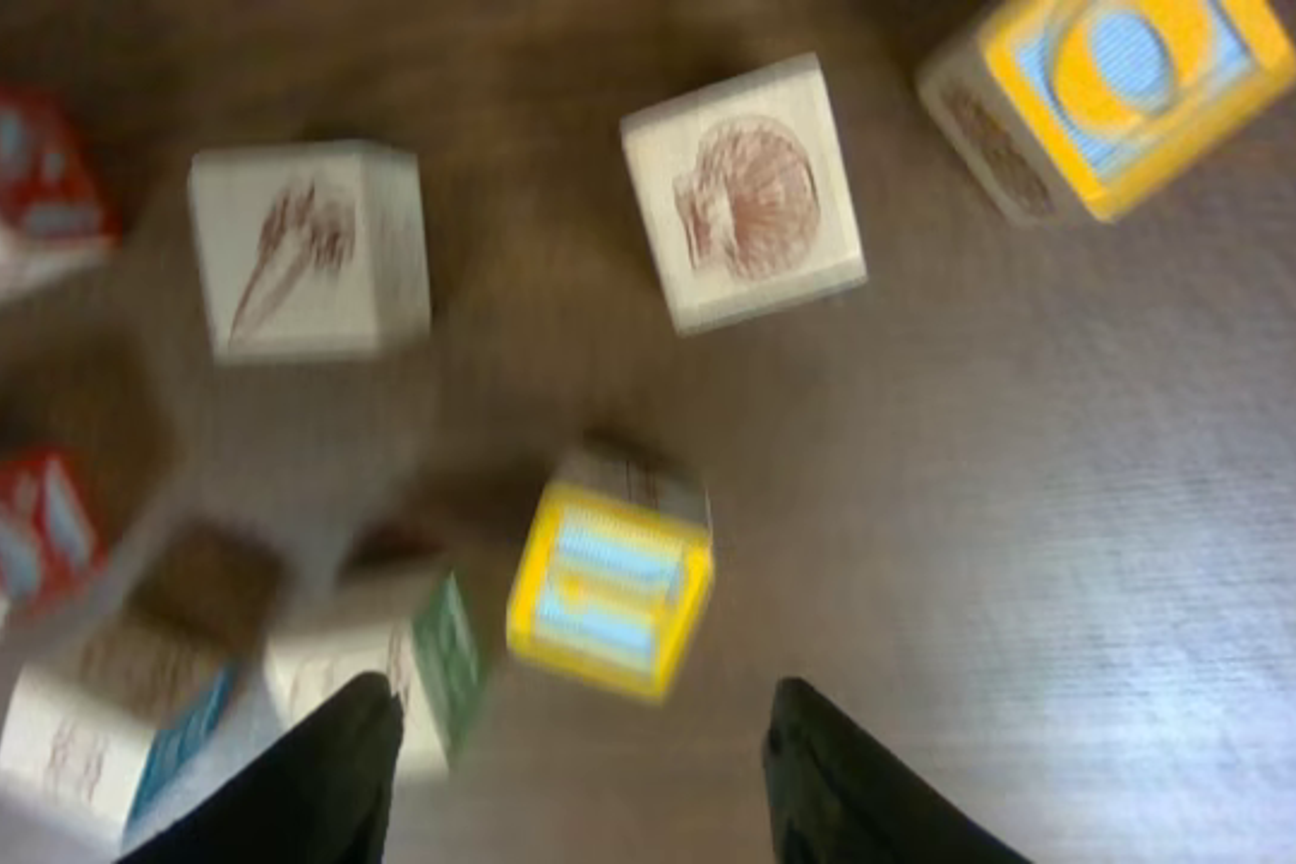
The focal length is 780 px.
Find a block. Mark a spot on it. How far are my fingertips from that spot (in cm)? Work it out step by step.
Where the fingertips would meet: at (574, 715), depth: about 9.5 cm
Block: at (735, 159), depth: about 11.3 cm
Forward = object depth - fingertip depth = 11.3 - 9.5 = 1.8 cm
Right of the fingertips: about 2.3 cm
Down from the fingertips: about -7.4 cm
Total distance = sqrt(forward^2 + right^2 + down^2) = sqrt(1.8^2 + 2.3^2 + (-7.4)^2) = 8.0 cm
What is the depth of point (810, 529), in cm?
15.7
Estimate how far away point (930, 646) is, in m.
0.160
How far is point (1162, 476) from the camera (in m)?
0.146
